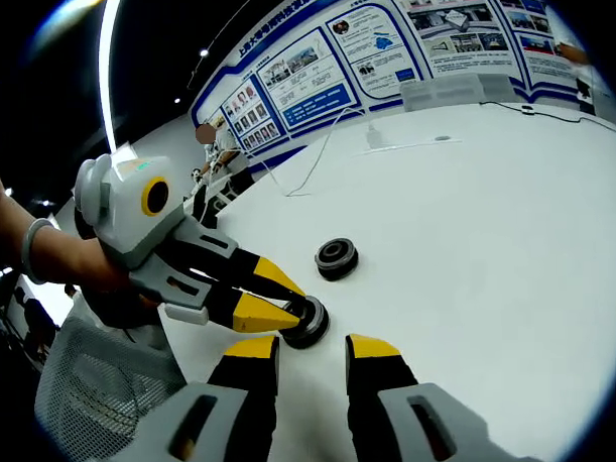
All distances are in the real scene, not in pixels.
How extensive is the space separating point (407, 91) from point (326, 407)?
1.139 meters

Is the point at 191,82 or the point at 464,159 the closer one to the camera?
the point at 464,159

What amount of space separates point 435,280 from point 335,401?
118 mm

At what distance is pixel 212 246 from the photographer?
6.35 inches

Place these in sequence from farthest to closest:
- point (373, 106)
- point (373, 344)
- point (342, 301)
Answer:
point (373, 106) > point (342, 301) > point (373, 344)

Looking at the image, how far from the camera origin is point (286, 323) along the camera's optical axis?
0.139 m

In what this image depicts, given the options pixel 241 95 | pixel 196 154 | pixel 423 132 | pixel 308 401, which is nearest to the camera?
pixel 308 401

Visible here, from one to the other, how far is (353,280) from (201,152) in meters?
4.733

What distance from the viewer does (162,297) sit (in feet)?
0.377

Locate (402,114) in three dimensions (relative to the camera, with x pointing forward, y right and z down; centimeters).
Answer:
(83.6, 44.8, -56.0)

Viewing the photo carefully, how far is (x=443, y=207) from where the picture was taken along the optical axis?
0.212 meters

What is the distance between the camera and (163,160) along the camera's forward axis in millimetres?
125

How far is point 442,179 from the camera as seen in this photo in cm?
26.0

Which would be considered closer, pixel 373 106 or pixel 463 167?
pixel 463 167

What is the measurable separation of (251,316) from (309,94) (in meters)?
2.644

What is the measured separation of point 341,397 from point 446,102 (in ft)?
3.580

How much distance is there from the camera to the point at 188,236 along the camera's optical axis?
15.8cm

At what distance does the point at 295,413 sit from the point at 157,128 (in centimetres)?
503.9

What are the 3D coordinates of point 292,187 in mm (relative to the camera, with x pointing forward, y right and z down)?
(537, -39, -112)

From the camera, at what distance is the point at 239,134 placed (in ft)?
10.817

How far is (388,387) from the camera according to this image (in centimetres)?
5.9

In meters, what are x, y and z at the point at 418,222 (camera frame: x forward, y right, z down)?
(0.212, 0.122, -0.010)

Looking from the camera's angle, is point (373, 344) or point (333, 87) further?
point (333, 87)
